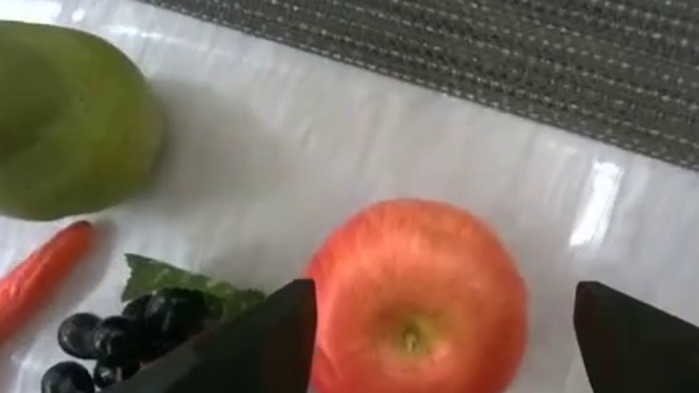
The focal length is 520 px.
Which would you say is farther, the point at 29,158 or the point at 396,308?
the point at 29,158

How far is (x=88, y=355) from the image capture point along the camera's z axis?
0.616 feet

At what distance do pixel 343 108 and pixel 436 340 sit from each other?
0.102 m

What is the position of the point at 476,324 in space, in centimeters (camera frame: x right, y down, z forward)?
(3.4, 3.4, 13.6)

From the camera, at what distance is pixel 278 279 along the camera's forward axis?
8.05 inches

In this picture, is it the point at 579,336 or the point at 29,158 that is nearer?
the point at 579,336

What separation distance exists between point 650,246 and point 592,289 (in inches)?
3.74

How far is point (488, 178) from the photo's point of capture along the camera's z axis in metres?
0.188

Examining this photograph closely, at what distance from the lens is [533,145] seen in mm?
185

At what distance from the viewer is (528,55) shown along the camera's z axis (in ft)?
0.617

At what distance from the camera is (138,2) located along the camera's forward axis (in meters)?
0.230

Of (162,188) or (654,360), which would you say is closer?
(654,360)

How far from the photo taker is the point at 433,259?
0.138 metres

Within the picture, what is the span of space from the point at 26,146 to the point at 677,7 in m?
0.228

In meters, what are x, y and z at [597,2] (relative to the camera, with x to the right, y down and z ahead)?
(0.091, -0.071, 0.183)

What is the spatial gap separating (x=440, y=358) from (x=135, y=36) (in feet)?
0.603

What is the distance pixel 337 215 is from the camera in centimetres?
20.1
